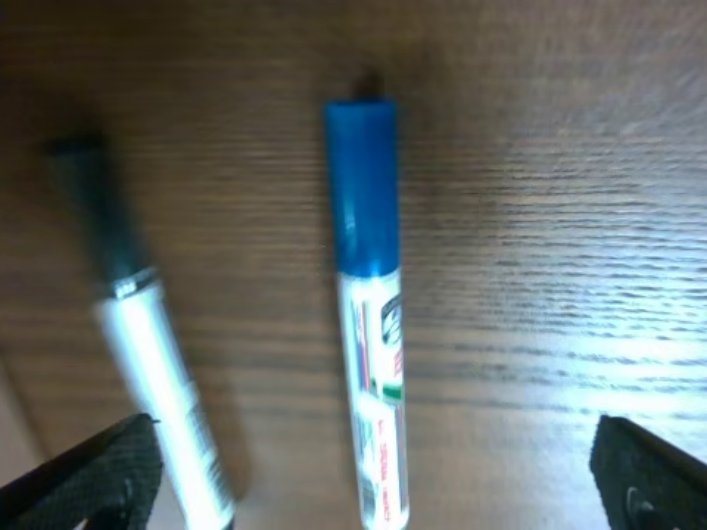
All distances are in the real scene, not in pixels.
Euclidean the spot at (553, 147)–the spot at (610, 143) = 1.3 centimetres
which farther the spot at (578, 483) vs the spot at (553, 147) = The spot at (578, 483)
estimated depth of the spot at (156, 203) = 12.7 centimetres
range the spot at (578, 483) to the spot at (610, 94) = 12.3 centimetres
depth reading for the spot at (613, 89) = 10.0 centimetres
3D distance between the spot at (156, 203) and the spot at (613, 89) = 11.3 centimetres
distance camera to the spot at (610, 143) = 10.5 centimetres
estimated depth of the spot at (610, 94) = 10.1 centimetres
